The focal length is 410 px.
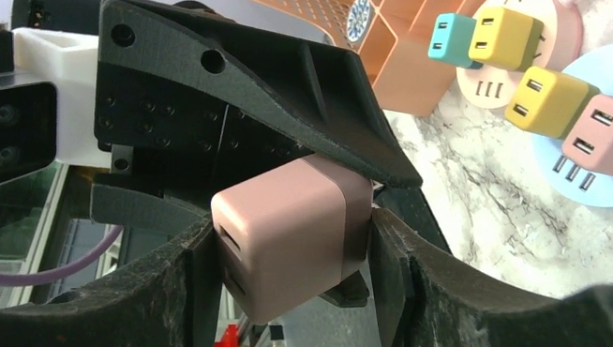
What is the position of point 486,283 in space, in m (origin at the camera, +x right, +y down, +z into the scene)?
(0.034, 0.021, 0.077)

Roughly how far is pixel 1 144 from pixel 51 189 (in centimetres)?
273.6

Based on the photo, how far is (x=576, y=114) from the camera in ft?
0.860

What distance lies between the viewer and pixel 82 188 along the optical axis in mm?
2594

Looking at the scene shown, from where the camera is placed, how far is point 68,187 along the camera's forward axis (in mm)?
2542

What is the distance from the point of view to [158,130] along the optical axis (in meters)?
0.176

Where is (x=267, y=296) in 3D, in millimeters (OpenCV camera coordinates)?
(-11, 36, 121)

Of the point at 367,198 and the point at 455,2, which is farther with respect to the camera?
the point at 455,2

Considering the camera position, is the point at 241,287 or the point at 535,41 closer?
the point at 241,287

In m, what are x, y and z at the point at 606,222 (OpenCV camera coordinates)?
(0.210, 0.035, 0.276)

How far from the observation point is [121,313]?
6.6 centimetres

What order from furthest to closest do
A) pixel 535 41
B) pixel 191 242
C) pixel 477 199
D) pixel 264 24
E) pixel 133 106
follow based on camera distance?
pixel 264 24, pixel 477 199, pixel 535 41, pixel 133 106, pixel 191 242

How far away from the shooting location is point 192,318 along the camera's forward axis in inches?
4.03

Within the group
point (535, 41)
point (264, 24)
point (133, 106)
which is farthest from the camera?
point (264, 24)

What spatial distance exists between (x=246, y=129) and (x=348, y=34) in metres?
0.387

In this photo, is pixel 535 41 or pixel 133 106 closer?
pixel 133 106

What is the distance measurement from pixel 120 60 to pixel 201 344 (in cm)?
10.0

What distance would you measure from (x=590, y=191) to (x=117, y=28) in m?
0.287

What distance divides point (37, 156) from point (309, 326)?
0.629 meters

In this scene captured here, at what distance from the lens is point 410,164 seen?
13.1cm

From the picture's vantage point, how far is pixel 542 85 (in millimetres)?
253

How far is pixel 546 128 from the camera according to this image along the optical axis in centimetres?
26.2

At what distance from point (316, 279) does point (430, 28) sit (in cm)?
36.5
